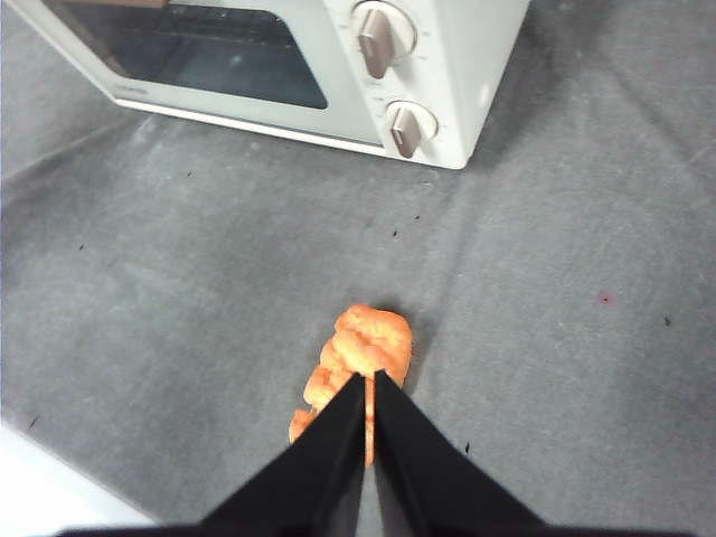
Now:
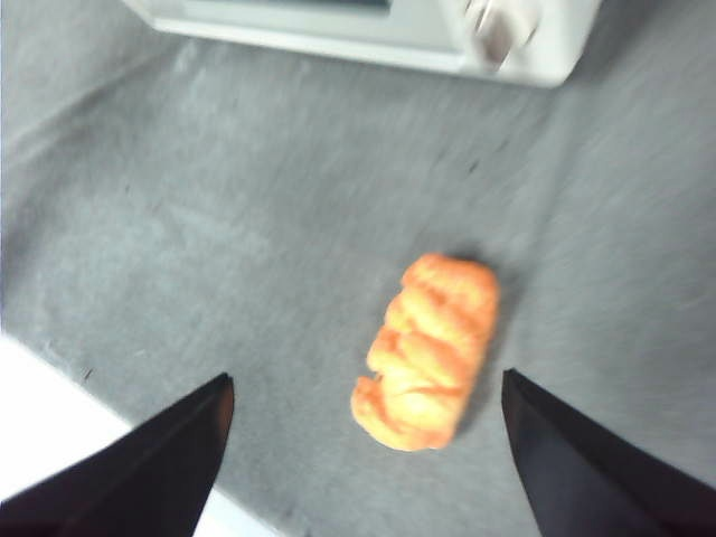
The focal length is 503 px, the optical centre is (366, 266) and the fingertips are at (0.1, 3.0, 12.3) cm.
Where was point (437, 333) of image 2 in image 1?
[362, 369]
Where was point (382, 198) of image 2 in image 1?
[319, 258]
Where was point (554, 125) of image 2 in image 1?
[457, 202]
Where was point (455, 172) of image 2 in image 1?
[380, 238]
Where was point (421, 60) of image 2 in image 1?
[351, 147]
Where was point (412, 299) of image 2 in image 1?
[342, 341]
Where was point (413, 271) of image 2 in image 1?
[343, 319]
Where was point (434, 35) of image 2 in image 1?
[362, 127]
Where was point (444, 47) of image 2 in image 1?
[370, 138]
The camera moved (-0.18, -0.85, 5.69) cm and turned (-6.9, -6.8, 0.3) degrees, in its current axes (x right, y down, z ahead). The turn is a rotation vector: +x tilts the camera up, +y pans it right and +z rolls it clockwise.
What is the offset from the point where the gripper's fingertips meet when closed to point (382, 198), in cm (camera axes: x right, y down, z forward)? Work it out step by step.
In image 1: (319, 258)
Lens distortion: small
Corrected for the turn = (319, 258) rotated by (6.9, 6.8, -0.3) degrees = (379, 197)
Disparity in x = 379 - 382 = -3 px, too small to triangulate
Depth by eye ≈ 34.3 cm
Right of the camera = (x - centre x) × depth / focal length = (382 - 366) × 34.3 / 503 = 1.1 cm
Down from the camera = (y - centre y) × depth / focal length = (198 - 266) × 34.3 / 503 = -4.6 cm
From the fingertips = (right, down, depth) - fingertips = (1.1, -4.6, 34.3) - (0.1, 3.0, 12.3) = (1.0, -7.6, 22.0) cm
Would the fingertips close on that exact spot? no
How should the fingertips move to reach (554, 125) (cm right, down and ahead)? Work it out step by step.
In image 1: (457, 202)
Lens distortion: small
Corrected for the turn = (457, 202) rotated by (6.9, 6.8, -0.3) degrees = (523, 136)
Disparity in x = 523 - 554 = -31 px
Pixels from centre = 523 - 366 = 157 px
Depth = (focal length × move right - pixels from centre × move ahead) / disparity = (503 × (-0.18) - 157 × 5.69) / (-31) = (-90.54 - 893.33) / (-31) = -983.87 / (-31) = 31.7 cm
Right of the camera ≈ 11.7 cm
Down from the camera ≈ -8.8 cm
From the fingertips = (right, down, depth) - fingertips = (11.7, -8.8, 31.7) - (0.1, 3.0, 12.3) = (11.6, -11.8, 19.4) cm
Would the fingertips close on that exact spot? no
